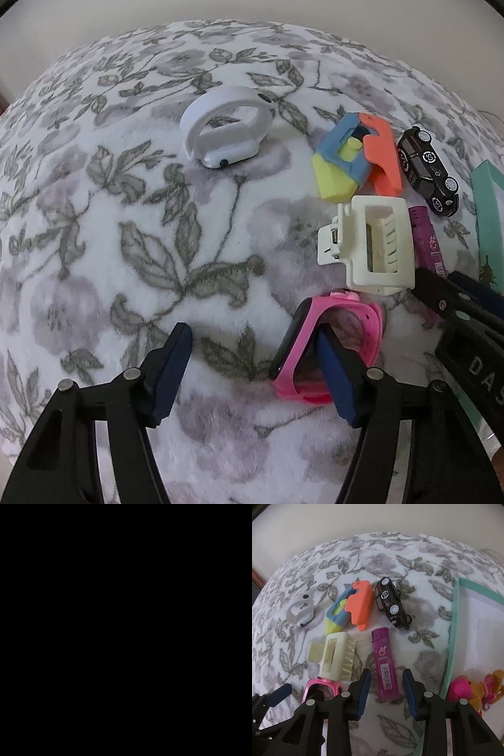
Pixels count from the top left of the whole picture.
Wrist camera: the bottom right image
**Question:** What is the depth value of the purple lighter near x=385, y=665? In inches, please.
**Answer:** 4.7 in.

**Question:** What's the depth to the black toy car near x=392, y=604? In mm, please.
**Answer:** 123 mm.

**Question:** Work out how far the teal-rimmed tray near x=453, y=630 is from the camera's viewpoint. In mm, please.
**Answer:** 113 mm.

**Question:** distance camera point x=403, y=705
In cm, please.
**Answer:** 10.6 cm.

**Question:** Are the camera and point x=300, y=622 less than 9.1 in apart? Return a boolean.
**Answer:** True

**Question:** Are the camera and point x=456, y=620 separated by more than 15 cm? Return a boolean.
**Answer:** False

